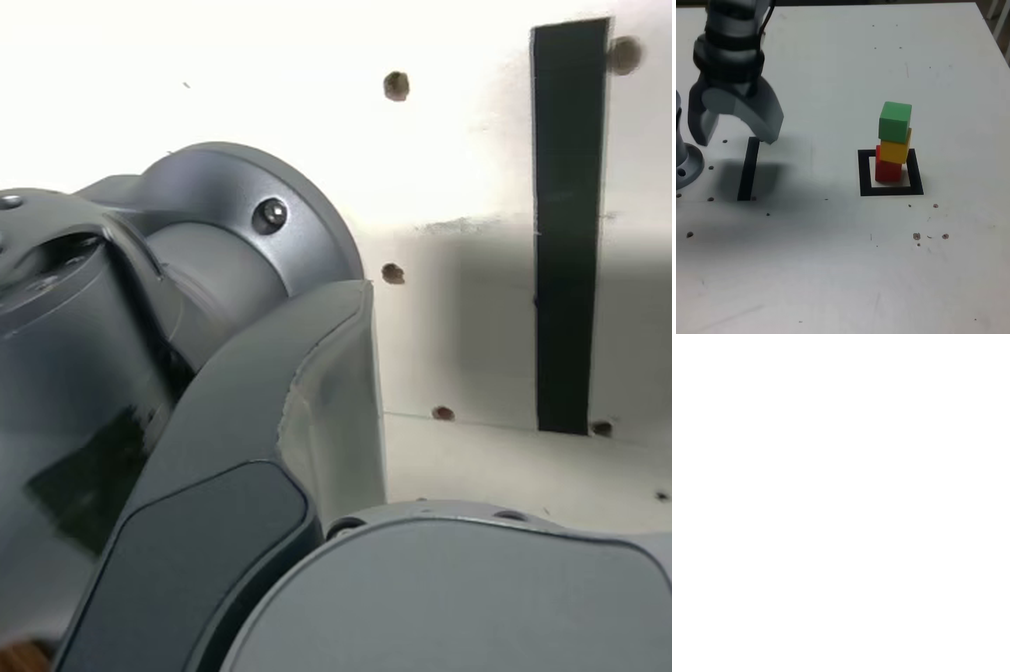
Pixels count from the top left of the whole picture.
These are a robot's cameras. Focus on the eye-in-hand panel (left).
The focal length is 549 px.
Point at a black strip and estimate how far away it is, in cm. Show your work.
Position in the image: (568, 223)
Endpoints: (536, 224), (600, 226)
Size in pixels = √((600 - 536)² + (226 - 224)²) = 64 px
True size ≈ 2.0 cm
Depth = focal length · true size / size in pixels = 549 · 2.0 / 64 = 17.2 cm
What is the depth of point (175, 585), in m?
0.061
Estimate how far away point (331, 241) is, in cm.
19.8
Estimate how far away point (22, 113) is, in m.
0.224
